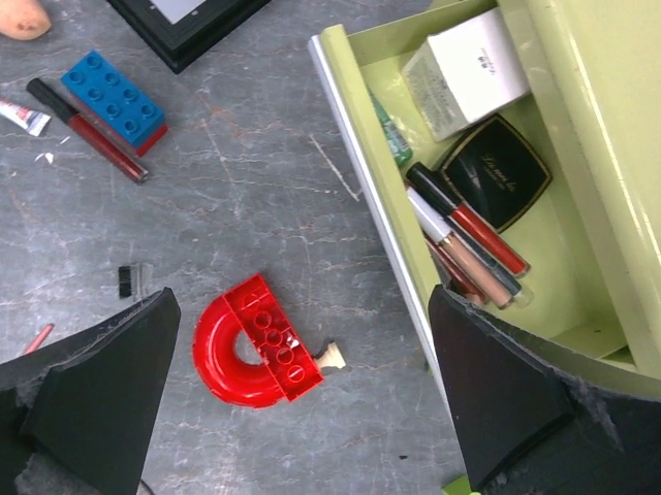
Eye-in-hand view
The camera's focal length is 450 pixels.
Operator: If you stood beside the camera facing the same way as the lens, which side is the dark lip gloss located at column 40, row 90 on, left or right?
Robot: Left.
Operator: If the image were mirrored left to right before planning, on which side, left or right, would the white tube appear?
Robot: Right.
